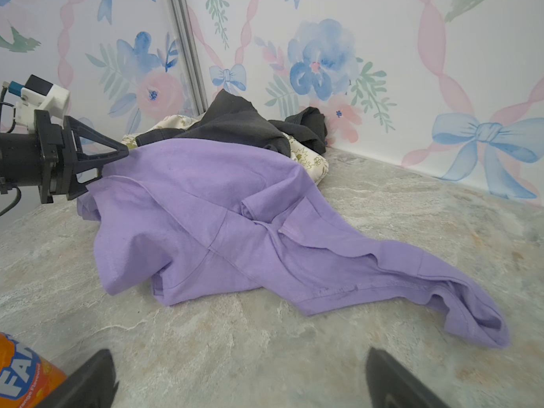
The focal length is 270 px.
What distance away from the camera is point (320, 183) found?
1.665ft

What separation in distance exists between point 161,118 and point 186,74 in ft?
0.465

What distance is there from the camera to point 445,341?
0.301m

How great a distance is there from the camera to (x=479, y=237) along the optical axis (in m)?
0.398

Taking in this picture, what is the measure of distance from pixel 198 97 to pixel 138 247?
621 mm

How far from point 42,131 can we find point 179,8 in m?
0.567

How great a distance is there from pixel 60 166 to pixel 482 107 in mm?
580

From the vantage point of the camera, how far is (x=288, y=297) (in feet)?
1.090

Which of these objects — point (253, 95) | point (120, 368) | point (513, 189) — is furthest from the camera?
point (253, 95)

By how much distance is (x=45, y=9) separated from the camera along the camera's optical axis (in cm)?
47.6

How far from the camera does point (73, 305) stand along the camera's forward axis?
0.346 meters

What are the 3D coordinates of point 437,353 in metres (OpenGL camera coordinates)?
(0.168, -0.145, -0.291)

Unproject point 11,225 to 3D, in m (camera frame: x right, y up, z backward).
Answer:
(-0.535, -0.041, -0.481)

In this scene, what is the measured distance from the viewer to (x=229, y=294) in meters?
0.350

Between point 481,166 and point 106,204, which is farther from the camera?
point 481,166

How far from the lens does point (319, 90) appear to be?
1.905 ft

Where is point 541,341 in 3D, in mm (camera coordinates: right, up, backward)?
(269, -131, -299)

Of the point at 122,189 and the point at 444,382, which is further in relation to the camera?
the point at 122,189

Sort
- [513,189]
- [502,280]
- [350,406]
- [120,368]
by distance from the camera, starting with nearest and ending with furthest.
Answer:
[350,406] < [120,368] < [502,280] < [513,189]

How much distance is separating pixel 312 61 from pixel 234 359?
1.716 feet

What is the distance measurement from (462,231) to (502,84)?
198 millimetres

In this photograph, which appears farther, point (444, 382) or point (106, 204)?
point (106, 204)

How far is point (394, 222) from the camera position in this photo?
1.398 ft
